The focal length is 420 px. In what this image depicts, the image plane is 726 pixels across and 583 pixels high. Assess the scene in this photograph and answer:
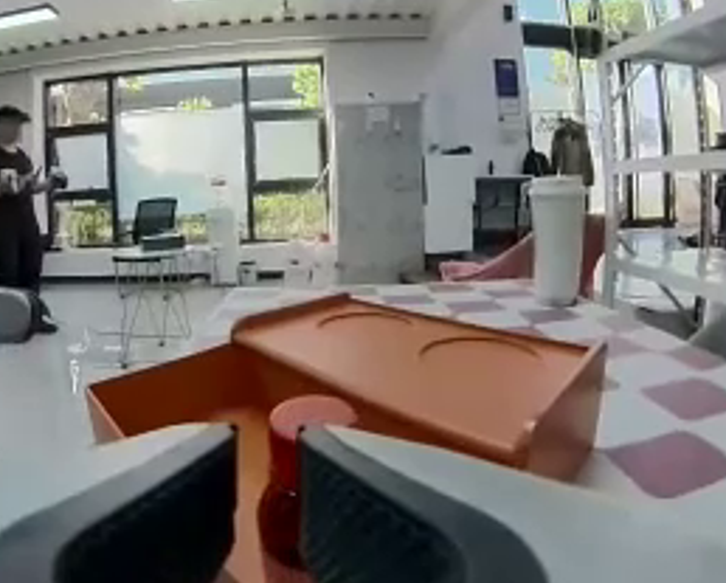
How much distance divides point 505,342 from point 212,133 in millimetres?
4614

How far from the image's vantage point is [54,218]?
4.132m

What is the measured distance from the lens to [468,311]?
656 millimetres

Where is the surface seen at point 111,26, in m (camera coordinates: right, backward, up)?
(-2.559, -3.352, 2.752)

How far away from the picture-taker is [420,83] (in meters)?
4.420

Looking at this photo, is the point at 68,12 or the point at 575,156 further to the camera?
the point at 575,156

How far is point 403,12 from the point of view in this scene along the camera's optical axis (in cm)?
405.2

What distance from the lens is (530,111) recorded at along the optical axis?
4.858 meters

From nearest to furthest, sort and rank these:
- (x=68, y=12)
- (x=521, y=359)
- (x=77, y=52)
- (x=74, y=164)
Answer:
(x=521, y=359) → (x=68, y=12) → (x=77, y=52) → (x=74, y=164)

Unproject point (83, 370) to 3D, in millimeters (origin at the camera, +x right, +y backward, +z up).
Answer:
(-1674, -2244, -543)

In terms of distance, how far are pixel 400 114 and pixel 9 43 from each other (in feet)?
14.699

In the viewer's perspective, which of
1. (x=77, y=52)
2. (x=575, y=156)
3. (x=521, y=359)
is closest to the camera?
(x=521, y=359)

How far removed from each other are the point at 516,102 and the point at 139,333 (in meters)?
4.702

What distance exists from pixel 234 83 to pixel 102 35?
5.331ft

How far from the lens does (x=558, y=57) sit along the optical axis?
4900 mm

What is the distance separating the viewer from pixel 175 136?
415.2cm

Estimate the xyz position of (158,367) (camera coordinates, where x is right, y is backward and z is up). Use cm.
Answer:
(-14.9, -29.3, -6.1)

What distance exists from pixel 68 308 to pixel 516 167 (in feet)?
16.638

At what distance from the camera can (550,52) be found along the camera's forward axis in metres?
4.856

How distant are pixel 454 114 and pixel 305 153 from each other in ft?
5.764

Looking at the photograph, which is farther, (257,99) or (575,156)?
(575,156)

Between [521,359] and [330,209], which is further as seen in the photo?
[330,209]

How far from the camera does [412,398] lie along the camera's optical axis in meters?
0.241
